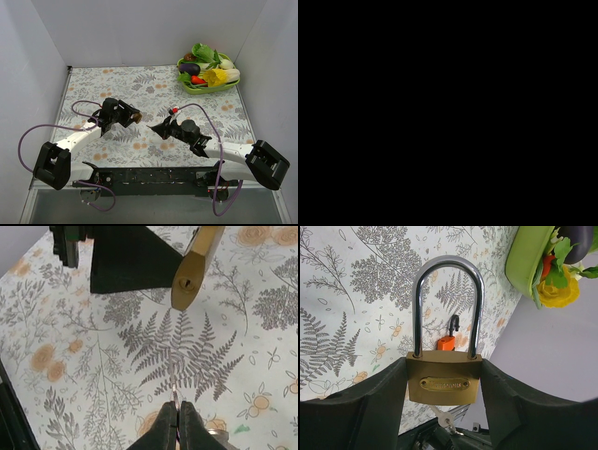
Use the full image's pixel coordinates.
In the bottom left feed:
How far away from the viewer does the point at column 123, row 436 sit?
31.4 cm
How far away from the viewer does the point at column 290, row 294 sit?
29.8 cm
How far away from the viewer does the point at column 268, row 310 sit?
30.2 cm
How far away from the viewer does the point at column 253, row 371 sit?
27.8 cm
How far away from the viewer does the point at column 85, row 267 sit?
50.0 cm
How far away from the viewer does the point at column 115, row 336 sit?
39.2 cm
